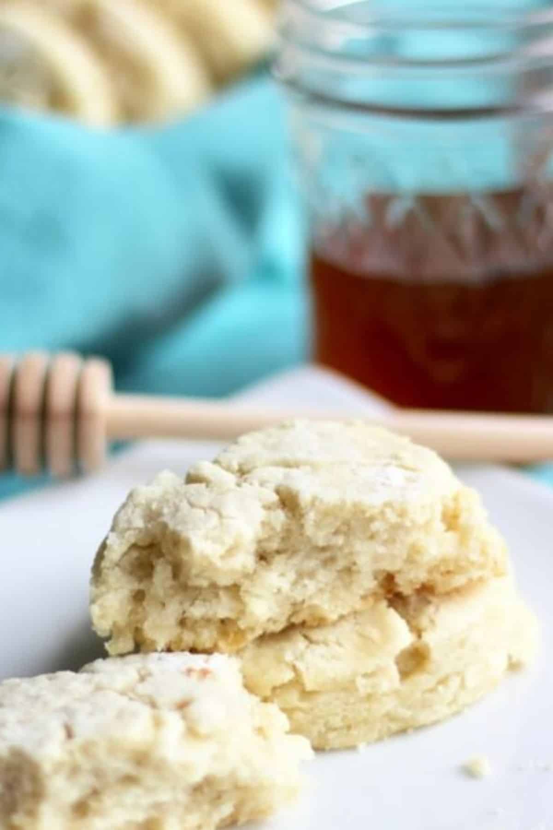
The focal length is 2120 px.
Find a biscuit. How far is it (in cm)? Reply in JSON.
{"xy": [286, 540], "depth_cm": 31.4}
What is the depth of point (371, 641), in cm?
31.6
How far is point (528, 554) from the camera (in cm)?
36.4
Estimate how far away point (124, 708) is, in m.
0.289
